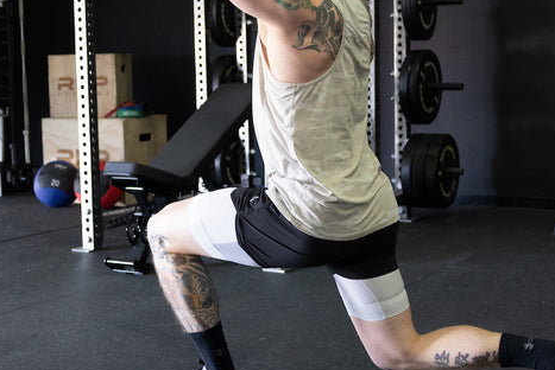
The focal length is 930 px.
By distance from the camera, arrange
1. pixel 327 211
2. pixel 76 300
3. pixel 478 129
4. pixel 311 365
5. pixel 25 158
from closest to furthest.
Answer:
pixel 327 211 < pixel 311 365 < pixel 76 300 < pixel 478 129 < pixel 25 158

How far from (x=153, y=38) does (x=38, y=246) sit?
2.47 meters

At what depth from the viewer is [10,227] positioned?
5.03m

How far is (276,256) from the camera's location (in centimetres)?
206

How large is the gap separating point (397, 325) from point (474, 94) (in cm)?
354

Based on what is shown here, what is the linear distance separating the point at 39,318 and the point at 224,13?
88.9 inches

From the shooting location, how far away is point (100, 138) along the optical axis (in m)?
5.99

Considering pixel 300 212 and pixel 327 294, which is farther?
pixel 327 294

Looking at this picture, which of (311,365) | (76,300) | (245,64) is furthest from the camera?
(245,64)

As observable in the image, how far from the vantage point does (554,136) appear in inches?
208

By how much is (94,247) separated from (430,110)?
1.89 m

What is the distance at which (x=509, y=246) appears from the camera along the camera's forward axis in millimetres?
4365

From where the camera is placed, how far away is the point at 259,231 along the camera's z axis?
2.07 meters

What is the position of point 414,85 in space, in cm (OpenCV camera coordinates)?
(69, -51, 478)

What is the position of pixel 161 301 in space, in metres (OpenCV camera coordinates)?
(-0.43, 0.43, 3.41)

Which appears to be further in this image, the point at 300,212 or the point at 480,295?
the point at 480,295

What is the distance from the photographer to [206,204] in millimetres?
2184

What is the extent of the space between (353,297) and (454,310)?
1238 millimetres

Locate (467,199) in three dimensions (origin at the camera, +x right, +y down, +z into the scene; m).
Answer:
(1.12, 0.08, 5.58)

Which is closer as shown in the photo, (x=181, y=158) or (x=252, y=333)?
(x=252, y=333)

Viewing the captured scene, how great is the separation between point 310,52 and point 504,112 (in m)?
3.72

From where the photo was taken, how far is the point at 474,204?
218 inches

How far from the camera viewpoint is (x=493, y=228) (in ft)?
15.8
